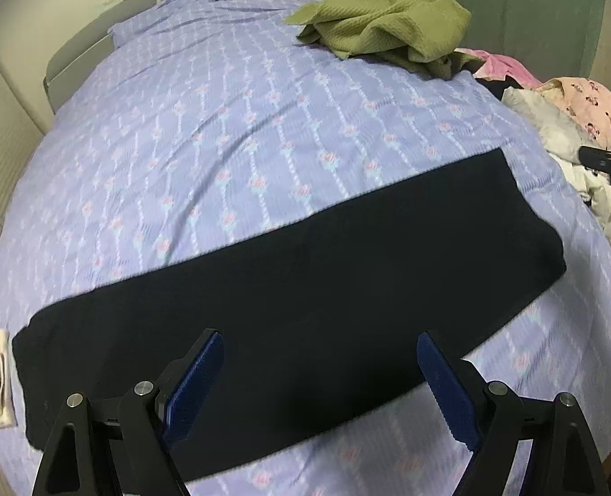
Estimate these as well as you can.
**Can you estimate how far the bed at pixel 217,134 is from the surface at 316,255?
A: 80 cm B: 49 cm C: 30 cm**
C: 30 cm

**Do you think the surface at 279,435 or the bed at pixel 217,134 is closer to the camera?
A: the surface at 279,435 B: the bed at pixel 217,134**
A: the surface at 279,435

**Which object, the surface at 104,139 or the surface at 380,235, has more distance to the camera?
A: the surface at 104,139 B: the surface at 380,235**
A: the surface at 104,139

